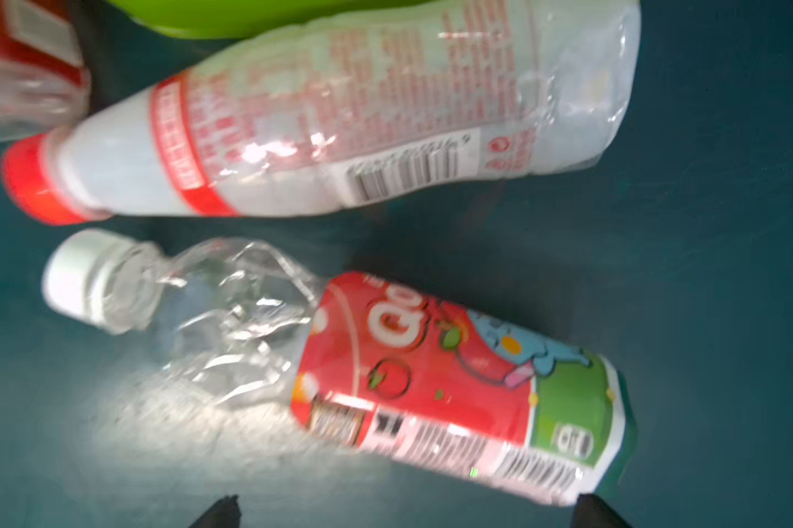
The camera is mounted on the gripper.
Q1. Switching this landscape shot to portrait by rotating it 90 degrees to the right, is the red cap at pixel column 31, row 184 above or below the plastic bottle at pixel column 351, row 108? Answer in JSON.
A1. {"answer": "above"}

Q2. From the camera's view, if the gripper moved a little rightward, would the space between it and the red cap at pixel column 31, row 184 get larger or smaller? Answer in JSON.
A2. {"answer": "larger"}

